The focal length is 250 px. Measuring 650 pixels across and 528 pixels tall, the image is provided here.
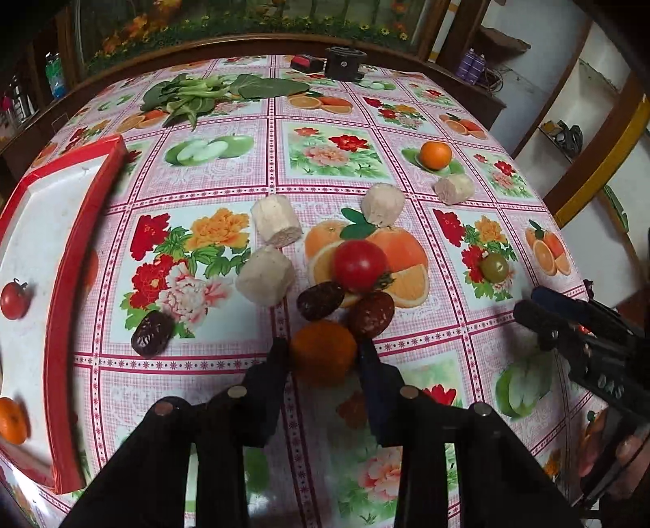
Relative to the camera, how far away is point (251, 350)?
12.5 cm

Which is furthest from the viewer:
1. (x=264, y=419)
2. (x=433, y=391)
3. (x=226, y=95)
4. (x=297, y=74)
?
(x=297, y=74)

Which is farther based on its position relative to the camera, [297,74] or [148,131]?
[297,74]

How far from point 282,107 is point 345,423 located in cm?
31.5

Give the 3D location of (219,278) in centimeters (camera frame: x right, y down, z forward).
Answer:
(-6.1, -0.1, 14.0)

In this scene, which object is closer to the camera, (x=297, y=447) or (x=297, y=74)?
(x=297, y=447)

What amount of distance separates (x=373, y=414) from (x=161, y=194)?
0.668ft

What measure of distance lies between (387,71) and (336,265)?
53.4 cm

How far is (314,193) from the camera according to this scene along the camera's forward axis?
7.18 inches

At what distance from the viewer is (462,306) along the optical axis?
16.0 cm

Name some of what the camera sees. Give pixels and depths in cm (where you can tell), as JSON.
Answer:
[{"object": "small orange", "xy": [323, 352], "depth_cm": 10.8}, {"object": "red-rimmed tray", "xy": [65, 284]}, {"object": "red tomato", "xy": [360, 266], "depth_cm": 12.8}]

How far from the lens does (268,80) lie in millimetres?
279

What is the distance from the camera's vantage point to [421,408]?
69mm

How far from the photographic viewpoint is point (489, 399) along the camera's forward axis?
5.12 inches

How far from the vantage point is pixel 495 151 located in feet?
0.93

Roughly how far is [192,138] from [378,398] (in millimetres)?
265

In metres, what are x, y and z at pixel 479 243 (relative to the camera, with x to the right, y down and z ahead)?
(0.143, -0.033, 0.194)

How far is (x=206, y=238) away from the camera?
0.15 meters
